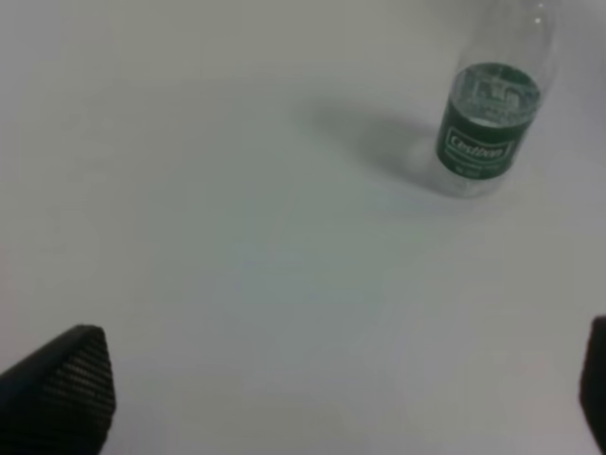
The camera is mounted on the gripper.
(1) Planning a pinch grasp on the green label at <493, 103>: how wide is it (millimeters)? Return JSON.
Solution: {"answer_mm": 52}
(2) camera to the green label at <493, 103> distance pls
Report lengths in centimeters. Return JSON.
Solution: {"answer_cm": 35.3}
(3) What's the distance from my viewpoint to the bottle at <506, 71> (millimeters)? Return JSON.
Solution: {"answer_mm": 339}
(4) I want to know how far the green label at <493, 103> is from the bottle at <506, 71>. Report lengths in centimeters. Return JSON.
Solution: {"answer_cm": 2.1}
